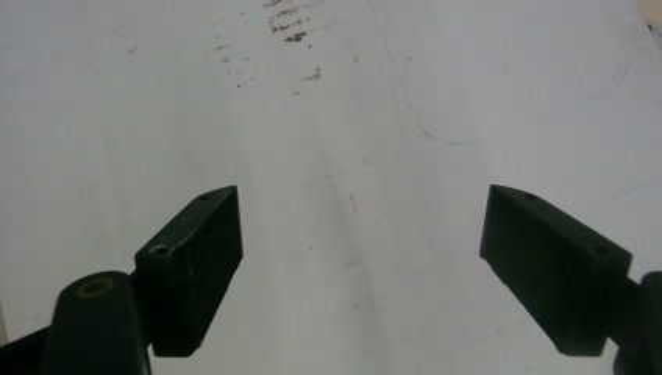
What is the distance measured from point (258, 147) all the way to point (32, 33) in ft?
0.608

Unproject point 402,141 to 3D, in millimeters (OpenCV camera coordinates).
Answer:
(51, -33, 242)

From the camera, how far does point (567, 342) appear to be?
0.072 m

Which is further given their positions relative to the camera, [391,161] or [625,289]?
[391,161]

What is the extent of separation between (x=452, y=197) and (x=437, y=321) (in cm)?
8.4

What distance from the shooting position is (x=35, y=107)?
23.7 cm

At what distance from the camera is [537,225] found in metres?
0.080

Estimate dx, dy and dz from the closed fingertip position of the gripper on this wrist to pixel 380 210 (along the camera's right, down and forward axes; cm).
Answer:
(2.5, 0.9, 12.2)

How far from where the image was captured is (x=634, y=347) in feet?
0.203

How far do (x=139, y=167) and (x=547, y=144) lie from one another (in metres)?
0.291

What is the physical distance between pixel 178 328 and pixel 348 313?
17.0cm

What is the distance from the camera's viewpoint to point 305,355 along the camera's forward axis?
22.0 cm

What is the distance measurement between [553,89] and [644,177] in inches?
3.55

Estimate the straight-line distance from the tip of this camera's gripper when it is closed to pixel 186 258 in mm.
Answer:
58

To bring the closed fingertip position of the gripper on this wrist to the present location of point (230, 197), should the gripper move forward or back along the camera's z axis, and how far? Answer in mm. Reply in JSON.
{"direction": "back", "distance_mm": 19}

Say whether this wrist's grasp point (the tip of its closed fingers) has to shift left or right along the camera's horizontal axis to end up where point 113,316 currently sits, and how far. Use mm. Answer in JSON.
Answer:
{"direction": "left", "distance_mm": 45}

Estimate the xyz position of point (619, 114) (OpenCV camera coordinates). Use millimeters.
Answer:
(215, -54, 251)

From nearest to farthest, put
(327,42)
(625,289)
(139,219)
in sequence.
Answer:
(625,289)
(139,219)
(327,42)

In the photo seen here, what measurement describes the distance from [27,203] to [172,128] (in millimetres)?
108

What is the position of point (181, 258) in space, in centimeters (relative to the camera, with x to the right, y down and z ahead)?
(-3.0, 1.4, 6.8)

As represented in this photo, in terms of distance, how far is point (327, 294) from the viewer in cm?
22.6

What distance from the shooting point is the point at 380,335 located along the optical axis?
0.223 metres

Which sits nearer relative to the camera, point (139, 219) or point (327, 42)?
point (139, 219)

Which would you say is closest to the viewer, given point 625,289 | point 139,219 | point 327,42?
point 625,289

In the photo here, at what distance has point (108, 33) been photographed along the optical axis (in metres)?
0.246

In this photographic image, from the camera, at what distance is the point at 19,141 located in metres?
0.233
